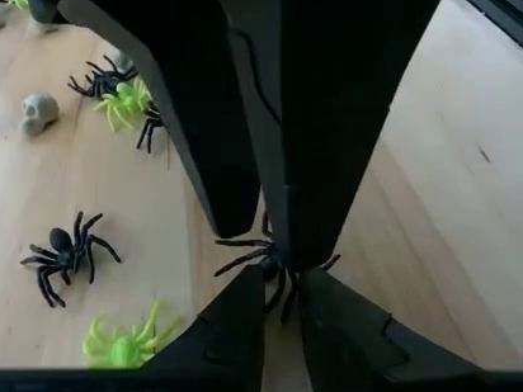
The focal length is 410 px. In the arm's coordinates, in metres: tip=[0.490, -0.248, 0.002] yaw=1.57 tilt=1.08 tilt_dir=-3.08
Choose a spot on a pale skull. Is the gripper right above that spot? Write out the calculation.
Pale skull: at (39, 105)
Going straight down, the gripper lands at: (282, 283)
Gap right in the image ~ -0.095 m
Gap up in the image ~ 0.089 m
Image right, in the arm's axes = (cos(yaw), sin(yaw)) = (cos(1.57), sin(1.57)) = (0.001, 1.000)
Image up, in the arm's axes = (-sin(yaw), cos(yaw)) = (-1.000, 0.001)
Move = gap right * image right + gap up * image up = -0.095 * (0.001, 1.000) + 0.089 * (-1.000, 0.001) = (-0.089, -0.095) m
New position = tip + move = (0.490, -0.248) + (-0.089, -0.095) = (0.401, -0.343) m
Length of the move = sqrt((-0.089)**2 + (-0.095)**2) = 0.130 m
Lined up (within 0.02 m)? 0.130 >= 0.02, so no
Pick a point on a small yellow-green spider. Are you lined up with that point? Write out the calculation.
Small yellow-green spider: at (123, 349)
Going straight down, the gripper lands at: (282, 283)
Gap right in the image ~ -0.040 m
Gap up in the image ~ -0.016 m
Image right, in the arm's axes = (cos(yaw), sin(yaw)) = (cos(1.57), sin(1.57)) = (0.001, 1.000)
Image up, in the arm's axes = (-sin(yaw), cos(yaw)) = (-1.000, 0.001)
Move = gap right * image right + gap up * image up = -0.040 * (0.001, 1.000) + (-0.016) * (-1.000, 0.001) = (0.016, -0.040) m
New position = tip + move = (0.490, -0.248) + (0.016, -0.040) = (0.506, -0.288) m
Length of the move = sqrt(0.016**2 + (-0.040)**2) = 0.043 m
Lined up (within 0.02 m)? 0.043 >= 0.02, so no
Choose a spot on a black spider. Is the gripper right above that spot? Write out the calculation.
Black spider: at (61, 260)
Going straight down, the gripper lands at: (282, 283)
Gap right in the image ~ -0.066 m
Gap up in the image ~ 0.013 m
Image right, in the arm's axes = (cos(yaw), sin(yaw)) = (cos(1.57), sin(1.57)) = (0.001, 1.000)
Image up, in the arm's axes = (-sin(yaw), cos(yaw)) = (-1.000, 0.001)
Move = gap right * image right + gap up * image up = -0.066 * (0.001, 1.000) + 0.013 * (-1.000, 0.001) = (-0.013, -0.066) m
New position = tip + move = (0.490, -0.248) + (-0.013, -0.066) = (0.477, -0.314) m
Length of the move = sqrt((-0.013)**2 + (-0.066)**2) = 0.067 m
Lined up (within 0.02 m)? 0.067 >= 0.02, so no
